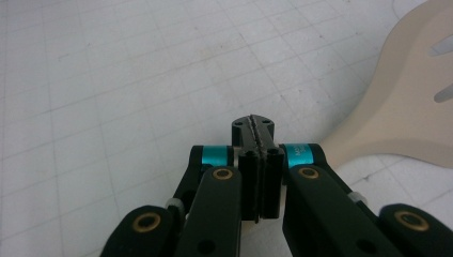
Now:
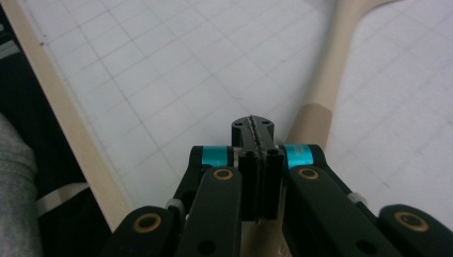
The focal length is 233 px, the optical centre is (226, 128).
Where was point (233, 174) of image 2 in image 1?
on the gripper
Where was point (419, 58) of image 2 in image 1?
out of view
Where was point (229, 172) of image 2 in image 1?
on the gripper
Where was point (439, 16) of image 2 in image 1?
out of view
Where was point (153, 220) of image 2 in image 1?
on the gripper
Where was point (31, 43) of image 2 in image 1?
out of view
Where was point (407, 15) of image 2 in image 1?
out of view
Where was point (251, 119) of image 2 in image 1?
on the gripper
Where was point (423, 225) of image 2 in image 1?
on the gripper
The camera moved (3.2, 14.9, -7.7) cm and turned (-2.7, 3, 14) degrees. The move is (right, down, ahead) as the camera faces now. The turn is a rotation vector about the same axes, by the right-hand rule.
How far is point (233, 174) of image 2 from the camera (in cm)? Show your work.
Match in image 1: it moves with the camera, so can't triangulate
Estimated depth ≈ 6.7 cm
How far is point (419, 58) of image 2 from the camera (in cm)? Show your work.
Match in image 1: out of view, so can't triangulate
Estimated depth ≈ 12.9 cm
